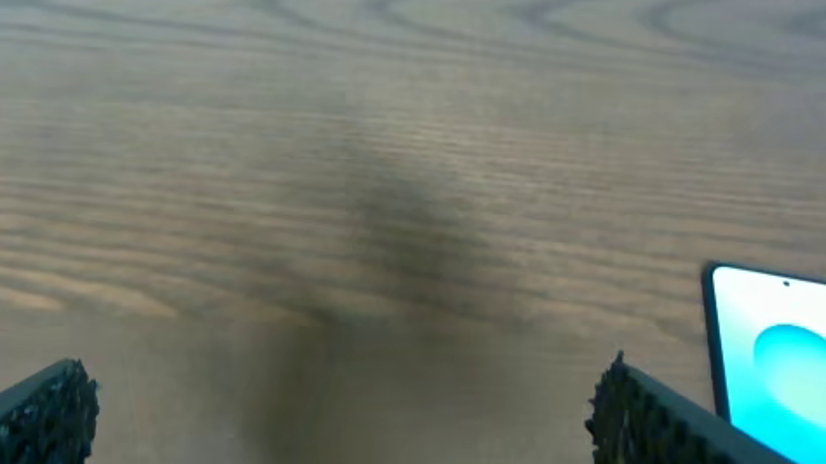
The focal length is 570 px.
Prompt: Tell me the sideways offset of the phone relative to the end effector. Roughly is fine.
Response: 208 mm to the right

